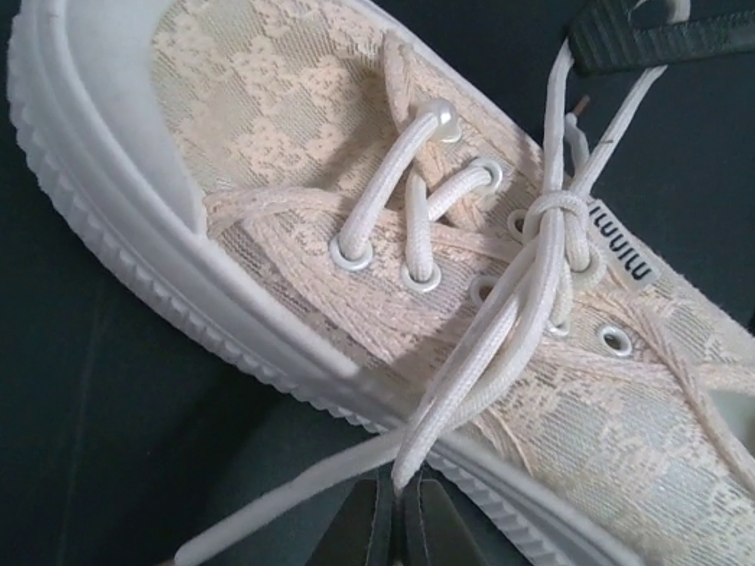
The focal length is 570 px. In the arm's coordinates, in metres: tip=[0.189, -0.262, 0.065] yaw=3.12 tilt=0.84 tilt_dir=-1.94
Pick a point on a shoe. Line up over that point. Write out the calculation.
Shoe: pixel (286, 175)
Spot straight below the gripper: (316, 507)
Error right in the picture ≈ -0.020 m
Error up in the picture ≈ 0.075 m
Picture right, in the arm's axes = (cos(yaw), sin(yaw)) = (cos(3.12), sin(3.12)) = (-1.000, 0.022)
Picture up, in the arm's axes = (-sin(yaw), cos(yaw)) = (-0.022, -1.000)
Move = error right × picture right + error up × picture up = -0.020 × (-1.000, 0.022) + 0.075 × (-0.022, -1.000) = (0.018, -0.075) m
Goal = tip + move = (0.189, -0.262) + (0.018, -0.075) = (0.207, -0.337) m
Distance to move = √(0.018² + (-0.075)²) = 0.077 m
Lined up before the move (within 0.02 m)? 0.077 ≥ 0.02, so no
